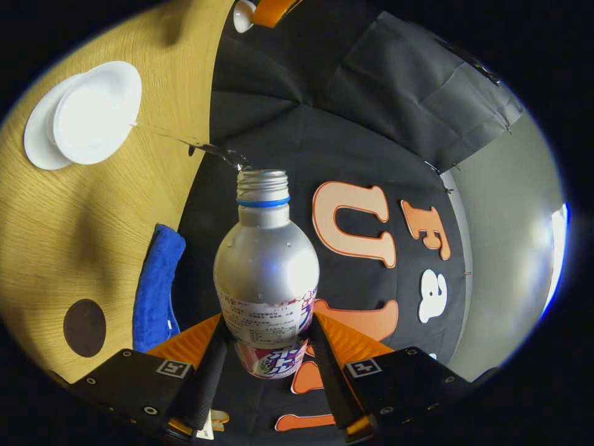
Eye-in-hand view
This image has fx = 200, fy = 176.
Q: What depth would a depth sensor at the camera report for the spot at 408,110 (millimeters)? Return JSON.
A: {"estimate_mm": 663}
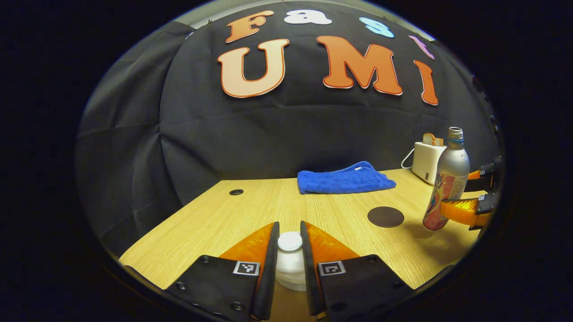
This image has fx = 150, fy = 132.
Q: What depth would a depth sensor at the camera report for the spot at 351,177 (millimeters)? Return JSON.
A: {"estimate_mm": 500}
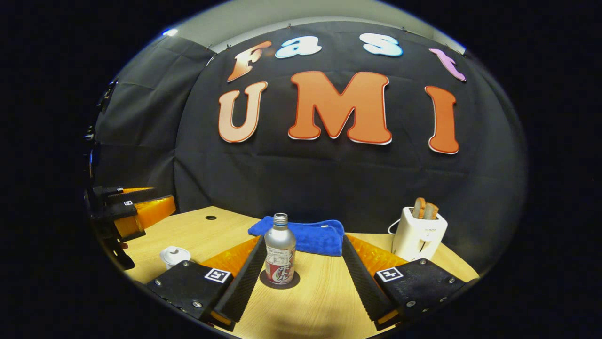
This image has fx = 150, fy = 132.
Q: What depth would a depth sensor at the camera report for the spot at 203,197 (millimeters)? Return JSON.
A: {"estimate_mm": 742}
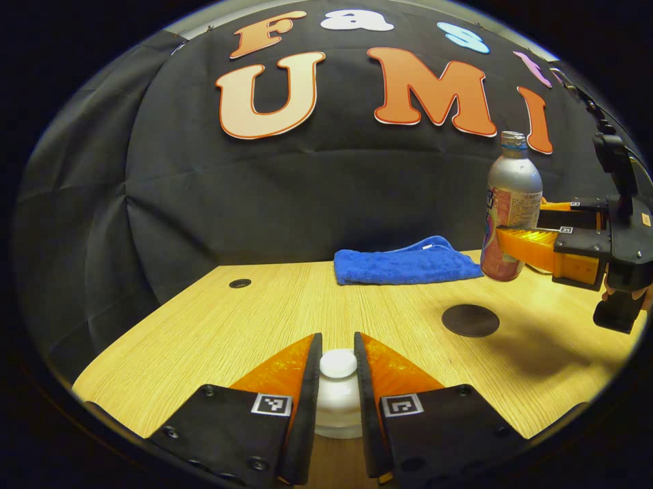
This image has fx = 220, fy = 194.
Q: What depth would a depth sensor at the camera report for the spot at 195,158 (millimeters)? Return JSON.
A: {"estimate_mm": 498}
